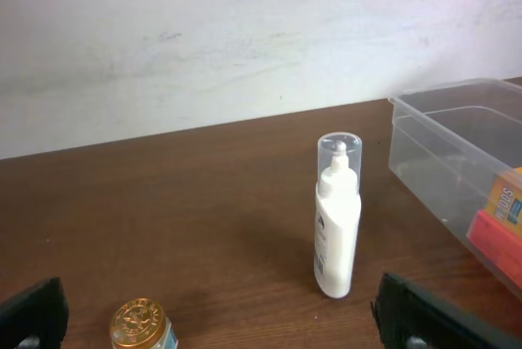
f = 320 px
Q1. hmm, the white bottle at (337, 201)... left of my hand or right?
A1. The lateral correction needed for the white bottle at (337, 201) is to the right.

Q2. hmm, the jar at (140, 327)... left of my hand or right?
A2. The lateral correction needed for the jar at (140, 327) is to the left.

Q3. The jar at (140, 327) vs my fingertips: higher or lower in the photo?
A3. The jar at (140, 327) is lower in the photo.

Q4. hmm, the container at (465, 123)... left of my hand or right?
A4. The lateral correction needed for the container at (465, 123) is to the right.

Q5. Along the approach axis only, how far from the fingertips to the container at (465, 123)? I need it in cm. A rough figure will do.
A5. Along the tool axis, the container at (465, 123) sits beyond the tool tip by 32 cm.

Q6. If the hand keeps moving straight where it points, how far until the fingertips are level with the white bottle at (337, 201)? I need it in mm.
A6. In the gripper's forward direction, the gap from the tips to the white bottle at (337, 201) measures 125 mm.

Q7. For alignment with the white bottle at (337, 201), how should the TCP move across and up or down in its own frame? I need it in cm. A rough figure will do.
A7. The in-plane displacement from the gripper axis to the white bottle at (337, 201) amounts to 8 cm right and 4 cm down.

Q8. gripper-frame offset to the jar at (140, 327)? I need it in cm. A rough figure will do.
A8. Measured from the fingertips in the gripper's frame, the jar at (140, 327) lies 6 cm left, 12 cm down and 8 cm forward.

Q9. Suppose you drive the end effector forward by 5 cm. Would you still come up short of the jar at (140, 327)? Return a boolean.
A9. true

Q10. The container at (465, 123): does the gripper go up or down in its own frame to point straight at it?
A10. To aim directly at the container at (465, 123), the end effector must shift, in its own frame, down.

